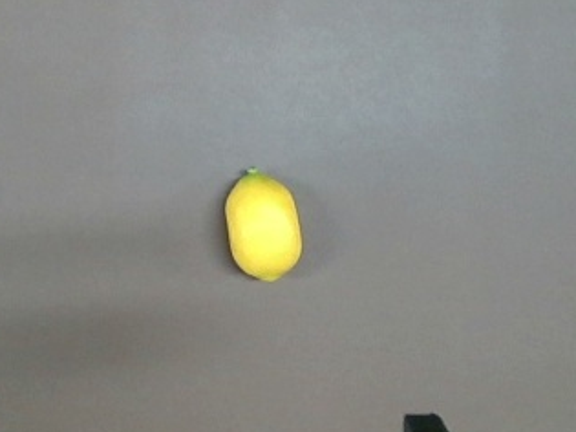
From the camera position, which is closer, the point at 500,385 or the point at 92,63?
the point at 92,63

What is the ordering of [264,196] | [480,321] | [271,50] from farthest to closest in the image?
[480,321] → [271,50] → [264,196]

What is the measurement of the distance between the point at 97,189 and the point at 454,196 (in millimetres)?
309

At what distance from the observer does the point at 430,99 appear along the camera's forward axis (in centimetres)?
61.9

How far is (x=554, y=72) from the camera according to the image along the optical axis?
627 millimetres

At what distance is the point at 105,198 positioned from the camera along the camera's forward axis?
0.599 metres

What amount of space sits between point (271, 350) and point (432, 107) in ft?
0.833

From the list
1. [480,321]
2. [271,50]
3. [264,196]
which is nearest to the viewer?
[264,196]

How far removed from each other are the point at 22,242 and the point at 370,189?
303 mm

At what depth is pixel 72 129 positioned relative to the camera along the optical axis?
591mm

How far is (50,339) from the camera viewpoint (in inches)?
23.87

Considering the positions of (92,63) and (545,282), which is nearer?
(92,63)

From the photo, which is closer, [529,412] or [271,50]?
[271,50]

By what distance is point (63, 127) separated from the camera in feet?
1.935

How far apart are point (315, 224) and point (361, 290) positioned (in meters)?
0.071

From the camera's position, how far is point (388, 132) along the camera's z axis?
618 mm

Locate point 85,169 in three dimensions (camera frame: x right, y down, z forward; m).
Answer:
(-0.174, -0.040, 0.595)

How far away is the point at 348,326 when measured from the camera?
63.2 cm

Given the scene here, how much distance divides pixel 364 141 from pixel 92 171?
0.774ft

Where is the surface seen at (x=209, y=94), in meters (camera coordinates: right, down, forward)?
(-0.068, -0.105, 0.600)

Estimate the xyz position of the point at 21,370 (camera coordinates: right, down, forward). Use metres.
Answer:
(-0.231, 0.133, 0.606)

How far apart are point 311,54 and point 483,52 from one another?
15.1 centimetres

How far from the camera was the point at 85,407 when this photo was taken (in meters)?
0.615
